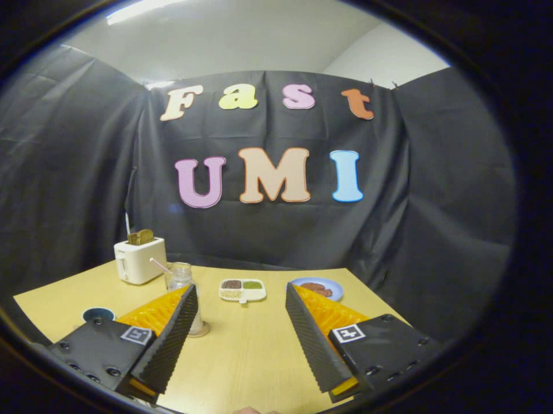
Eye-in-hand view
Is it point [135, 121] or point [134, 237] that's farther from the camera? point [135, 121]
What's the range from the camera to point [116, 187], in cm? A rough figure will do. about 85 centimetres
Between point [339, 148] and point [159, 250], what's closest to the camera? point [159, 250]
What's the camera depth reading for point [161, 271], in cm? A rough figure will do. about 62 centimetres
